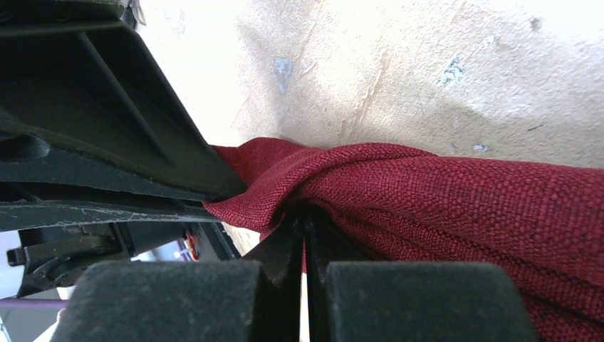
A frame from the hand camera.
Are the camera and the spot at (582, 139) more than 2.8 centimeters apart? yes
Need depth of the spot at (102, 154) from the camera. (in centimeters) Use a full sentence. As far as I can tell, the spot at (102, 154) is 8.3 centimeters from the camera.
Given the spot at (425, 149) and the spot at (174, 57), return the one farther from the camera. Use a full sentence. Between the spot at (425, 149) and the spot at (174, 57), the object deeper in the scene is the spot at (174, 57).
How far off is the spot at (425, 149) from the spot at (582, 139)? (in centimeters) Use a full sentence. Taking depth into account, the spot at (582, 139) and the spot at (425, 149) are 4.0 centimeters apart.
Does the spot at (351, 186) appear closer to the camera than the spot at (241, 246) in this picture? yes
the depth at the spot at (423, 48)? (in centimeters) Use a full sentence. The spot at (423, 48) is at a depth of 9.3 centimeters.
